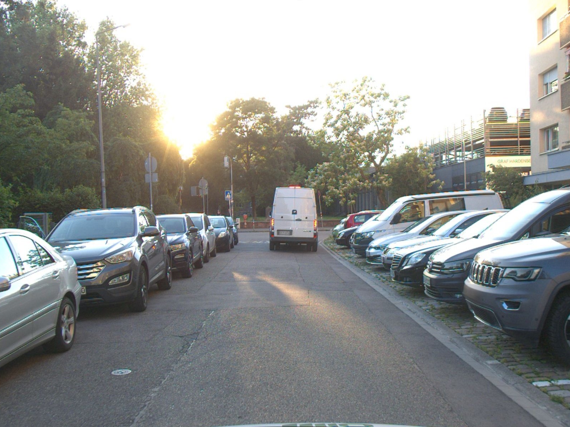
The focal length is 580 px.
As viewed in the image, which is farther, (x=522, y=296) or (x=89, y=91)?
(x=89, y=91)

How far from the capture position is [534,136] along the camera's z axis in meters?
31.0

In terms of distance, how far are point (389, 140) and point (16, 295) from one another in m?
44.3

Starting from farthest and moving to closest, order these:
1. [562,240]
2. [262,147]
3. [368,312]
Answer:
[262,147] > [368,312] > [562,240]

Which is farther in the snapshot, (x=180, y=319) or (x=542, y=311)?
(x=180, y=319)

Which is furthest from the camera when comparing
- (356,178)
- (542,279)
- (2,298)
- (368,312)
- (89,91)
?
(356,178)

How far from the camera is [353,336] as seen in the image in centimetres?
719

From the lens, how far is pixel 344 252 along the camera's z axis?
23.4 m

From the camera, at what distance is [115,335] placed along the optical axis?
295 inches

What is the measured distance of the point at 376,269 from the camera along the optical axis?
1590 centimetres

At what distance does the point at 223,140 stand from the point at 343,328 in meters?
61.1

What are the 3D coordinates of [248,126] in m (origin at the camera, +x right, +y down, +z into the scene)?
(-4.37, -10.15, 70.02)

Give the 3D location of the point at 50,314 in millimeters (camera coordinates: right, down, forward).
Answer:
(-2524, 1039, 6263)

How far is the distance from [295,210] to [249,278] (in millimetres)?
10251

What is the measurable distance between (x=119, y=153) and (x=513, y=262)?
26956mm

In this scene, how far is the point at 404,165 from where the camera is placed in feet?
176

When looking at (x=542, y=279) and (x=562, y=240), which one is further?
(x=562, y=240)

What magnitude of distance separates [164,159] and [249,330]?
26.1 m

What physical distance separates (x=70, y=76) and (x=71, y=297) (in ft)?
113

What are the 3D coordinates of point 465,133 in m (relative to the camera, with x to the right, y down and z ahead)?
(17.87, -7.48, 56.38)

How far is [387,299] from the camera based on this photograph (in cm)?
1061

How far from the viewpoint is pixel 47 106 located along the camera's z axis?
118 ft

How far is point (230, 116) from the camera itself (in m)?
70.1
